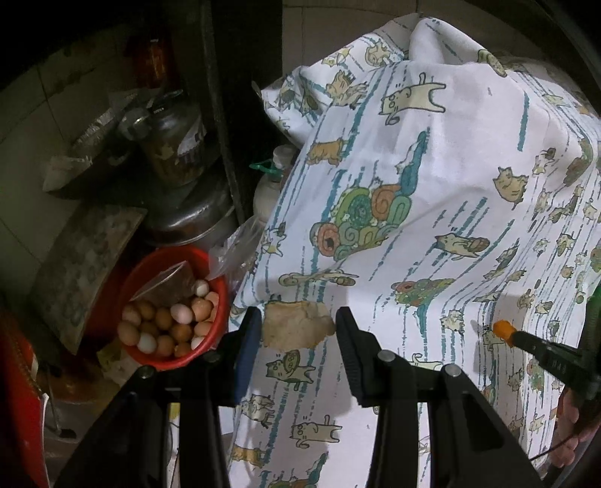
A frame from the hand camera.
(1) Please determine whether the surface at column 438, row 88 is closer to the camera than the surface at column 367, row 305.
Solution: yes
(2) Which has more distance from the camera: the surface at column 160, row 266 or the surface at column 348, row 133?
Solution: the surface at column 160, row 266
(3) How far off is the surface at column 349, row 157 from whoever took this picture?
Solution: 14.8 cm
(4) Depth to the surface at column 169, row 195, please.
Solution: 29.5 cm
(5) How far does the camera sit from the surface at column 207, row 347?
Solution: 31.8 cm
